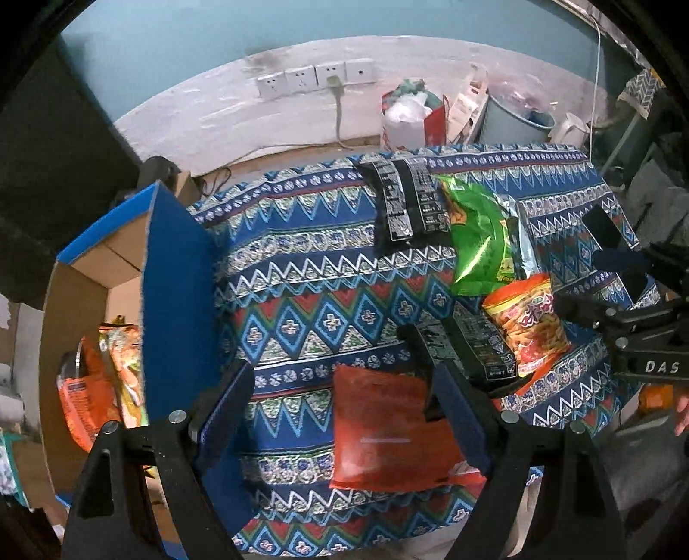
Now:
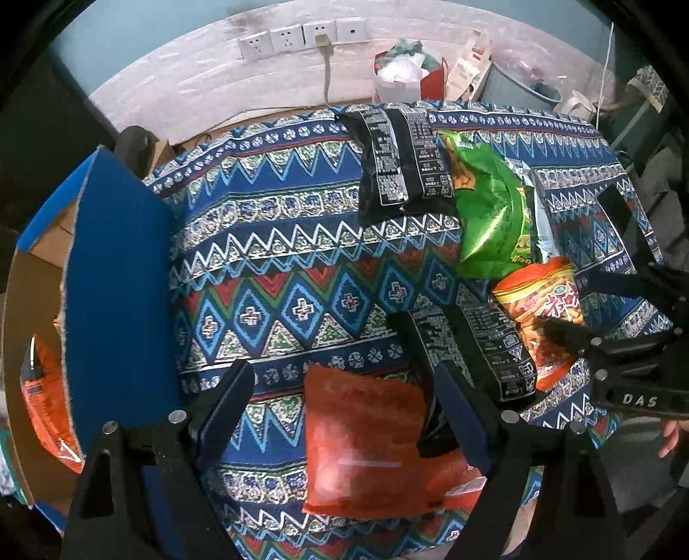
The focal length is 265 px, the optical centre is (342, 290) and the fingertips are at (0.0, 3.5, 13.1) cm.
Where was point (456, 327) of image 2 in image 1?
[451, 332]
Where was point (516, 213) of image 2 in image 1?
[498, 241]
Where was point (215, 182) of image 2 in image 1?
[255, 218]
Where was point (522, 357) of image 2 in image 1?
[504, 351]
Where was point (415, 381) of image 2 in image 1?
[421, 376]
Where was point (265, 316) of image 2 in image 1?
[302, 327]
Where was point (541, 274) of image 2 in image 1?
[522, 289]
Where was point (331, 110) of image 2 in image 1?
[348, 159]
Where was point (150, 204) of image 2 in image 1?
[197, 234]
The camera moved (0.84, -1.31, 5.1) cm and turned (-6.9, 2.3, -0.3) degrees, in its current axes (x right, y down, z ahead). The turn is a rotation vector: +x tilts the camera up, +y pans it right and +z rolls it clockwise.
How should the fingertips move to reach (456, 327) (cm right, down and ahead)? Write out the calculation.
Match in image 1: (451, 332)
Lens distortion: small
Without the rotation = (451, 332) rotated by (6.9, -2.3, 0.3) degrees = (437, 300)
Shift in y = 300 - 327 = -27 px
Pixels from centre = 300 - 290 = 10 px
Depth = (focal length * move down - pixels from centre * move ahead) / shift = (265 * (-1.31) - 10 * 5.1) / (-27) = (-347.15 - 51) / (-27) = -398.15 / (-27) = 14.7 cm
Right of the camera ≈ 6.8 cm
Down from the camera ≈ 2.2 cm
Offset = (right, down, depth) - fingertips = (6.8, 2.2, 14.7) - (0.0, 3.5, 13.1) = (6.8, -1.3, 1.6) cm
Would the fingertips close on that exact spot? no
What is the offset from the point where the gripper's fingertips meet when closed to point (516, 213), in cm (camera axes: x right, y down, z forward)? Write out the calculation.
Match in image 1: (498, 241)
Lens distortion: too large to triangulate
Depth by eye ≈ 15.5 cm
Right of the camera ≈ 12.6 cm
Down from the camera ≈ -5.6 cm
Offset = (right, down, depth) - fingertips = (12.6, -5.6, 15.5) - (0.0, 3.5, 13.1) = (12.6, -9.1, 2.4) cm
Would the fingertips close on that exact spot? no
